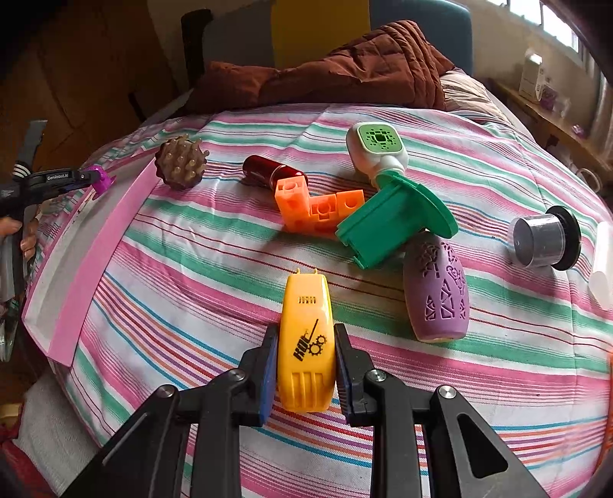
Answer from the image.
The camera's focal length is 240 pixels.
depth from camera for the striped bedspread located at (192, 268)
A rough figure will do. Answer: Approximately 7in
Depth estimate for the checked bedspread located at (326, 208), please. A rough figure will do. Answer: The camera can't see the checked bedspread from here.
